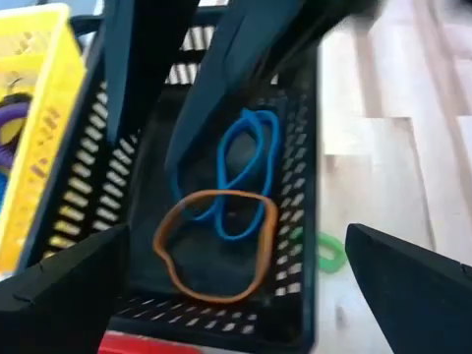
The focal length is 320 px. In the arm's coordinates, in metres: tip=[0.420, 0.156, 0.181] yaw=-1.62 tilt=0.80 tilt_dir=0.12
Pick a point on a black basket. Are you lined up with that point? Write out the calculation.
Black basket: at (97, 197)
Spot straight below the gripper: (250, 262)
Offset right in the image: about -0.077 m
Offset up in the image: about 0.034 m
Image right, in the arm's axes = (cos(yaw), sin(yaw)) = (cos(-1.62), sin(-1.62)) = (-0.049, -0.999)
Image up, in the arm's axes = (-sin(yaw), cos(yaw)) = (0.999, -0.049)
Move = offset right * image right + offset up * image up = -0.077 * (-0.049, -0.999) + 0.034 * (0.999, -0.049) = (0.038, 0.075) m
Goal = tip + move = (0.420, 0.156) + (0.038, 0.075) = (0.458, 0.231) m
Distance to move = sqrt(0.038^2 + 0.075^2) = 0.084 m
Lined up (within 0.02 m)? 0.084 >= 0.02, so no
